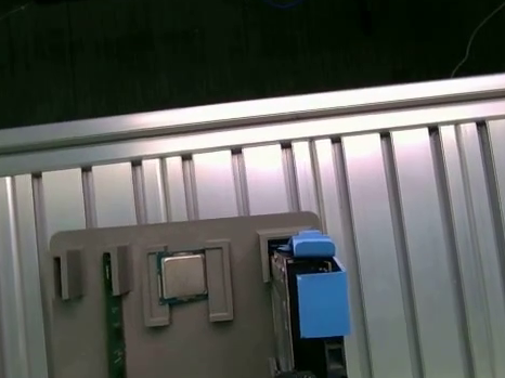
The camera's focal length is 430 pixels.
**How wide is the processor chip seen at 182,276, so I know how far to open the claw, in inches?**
1.2 inches

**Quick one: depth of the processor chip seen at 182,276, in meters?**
0.313 meters

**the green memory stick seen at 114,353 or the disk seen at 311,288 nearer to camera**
the disk

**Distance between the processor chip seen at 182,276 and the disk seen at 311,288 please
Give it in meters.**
0.161 meters

